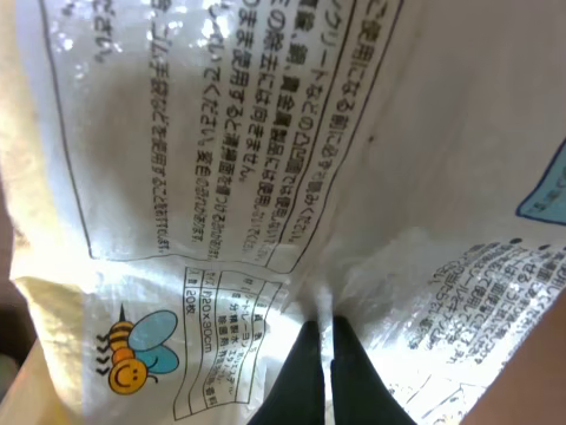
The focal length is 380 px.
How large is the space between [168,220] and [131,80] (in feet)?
0.102

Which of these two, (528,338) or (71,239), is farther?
(528,338)

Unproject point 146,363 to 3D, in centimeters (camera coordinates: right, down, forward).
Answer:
(-3.8, 4.2, 11.1)

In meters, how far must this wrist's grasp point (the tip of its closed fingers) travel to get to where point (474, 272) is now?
0.048

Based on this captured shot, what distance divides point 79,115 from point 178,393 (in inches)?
3.31

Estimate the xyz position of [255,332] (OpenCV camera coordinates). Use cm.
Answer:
(-0.8, 3.5, 11.1)

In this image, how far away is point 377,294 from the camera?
4.08 inches

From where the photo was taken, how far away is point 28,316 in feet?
0.419

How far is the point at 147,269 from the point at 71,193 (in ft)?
0.082

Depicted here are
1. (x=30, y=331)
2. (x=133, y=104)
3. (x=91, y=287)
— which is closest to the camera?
(x=133, y=104)

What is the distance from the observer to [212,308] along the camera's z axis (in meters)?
0.106

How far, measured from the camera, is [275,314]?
10.8cm

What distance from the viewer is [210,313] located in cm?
10.6

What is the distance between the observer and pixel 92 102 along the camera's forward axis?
7.9 cm

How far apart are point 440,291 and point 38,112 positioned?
105 mm

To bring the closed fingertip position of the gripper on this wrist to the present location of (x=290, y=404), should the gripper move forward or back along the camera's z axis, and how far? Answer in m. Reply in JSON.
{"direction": "back", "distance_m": 0.036}

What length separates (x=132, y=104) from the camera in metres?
0.078

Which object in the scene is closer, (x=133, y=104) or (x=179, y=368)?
(x=133, y=104)

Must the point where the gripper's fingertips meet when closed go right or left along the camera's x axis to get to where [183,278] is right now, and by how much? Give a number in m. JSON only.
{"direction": "left", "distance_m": 0.033}

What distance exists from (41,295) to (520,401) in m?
0.160

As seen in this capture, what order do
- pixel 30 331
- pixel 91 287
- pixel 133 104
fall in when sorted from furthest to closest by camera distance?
pixel 30 331 > pixel 91 287 > pixel 133 104

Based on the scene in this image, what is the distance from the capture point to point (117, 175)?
86 mm

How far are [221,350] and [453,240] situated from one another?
72mm

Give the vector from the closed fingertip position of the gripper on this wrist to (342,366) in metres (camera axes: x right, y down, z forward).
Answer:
(0.003, -0.007, -0.026)

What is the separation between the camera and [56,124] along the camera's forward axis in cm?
8.3

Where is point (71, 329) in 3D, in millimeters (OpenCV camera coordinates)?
(-55, 31, 105)
